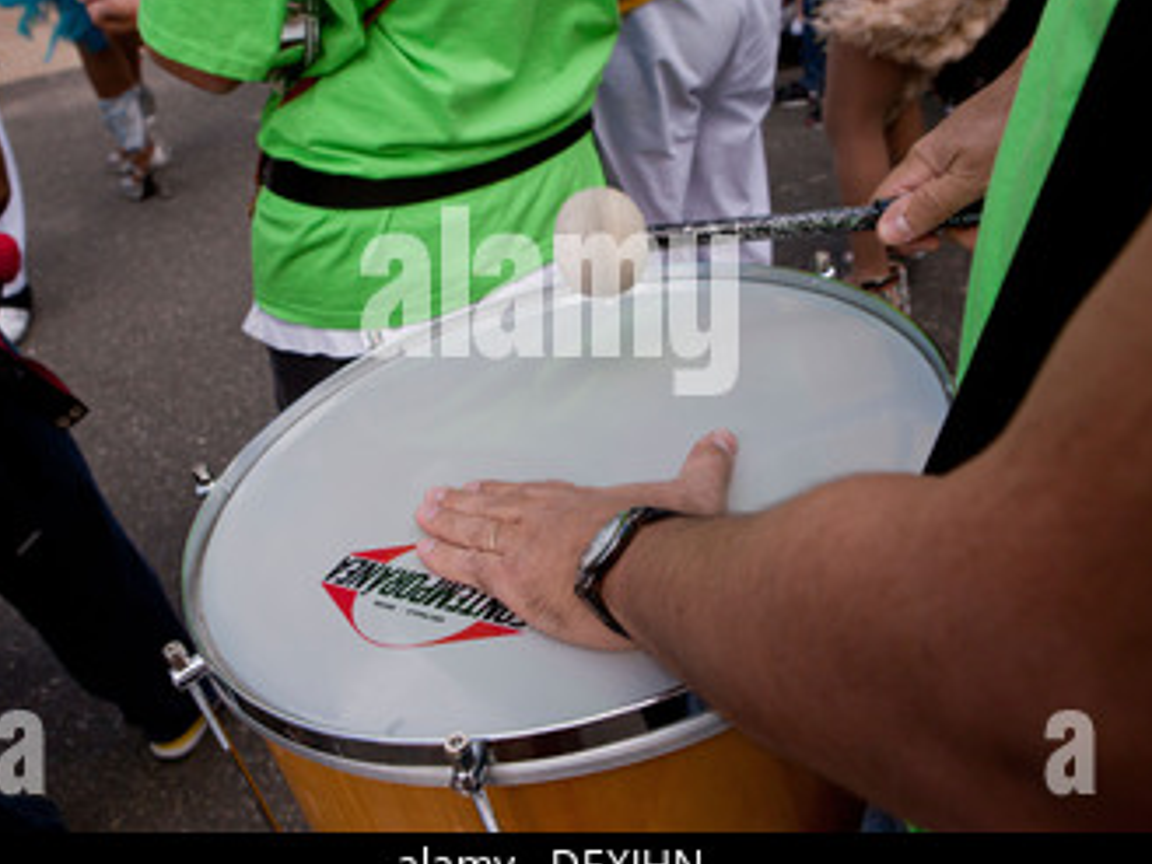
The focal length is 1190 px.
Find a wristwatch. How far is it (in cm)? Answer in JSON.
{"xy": [607, 557], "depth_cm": 56.4}
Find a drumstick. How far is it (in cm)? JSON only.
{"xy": [796, 225], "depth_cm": 82.6}
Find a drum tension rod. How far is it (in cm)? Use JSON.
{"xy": [197, 694], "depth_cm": 73.4}
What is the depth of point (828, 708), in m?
0.432
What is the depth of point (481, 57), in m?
1.010
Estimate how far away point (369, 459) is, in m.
0.826
